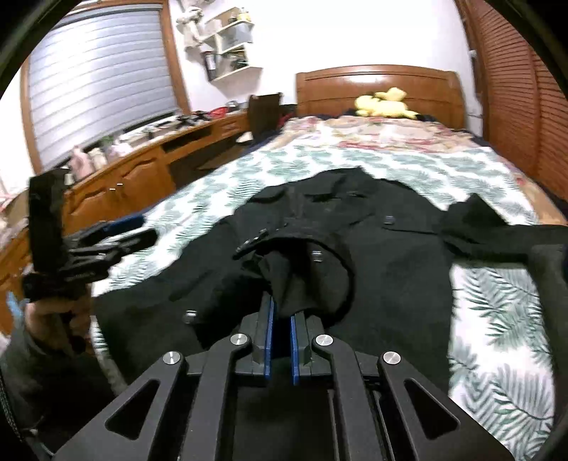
Relative to the camera, the spot at (388,261) sits at a depth of 0.22 m.
The spot at (203,112) lies at roughly 1.59 m from the camera.
The spot at (399,100) sits 1.26 m from the camera.
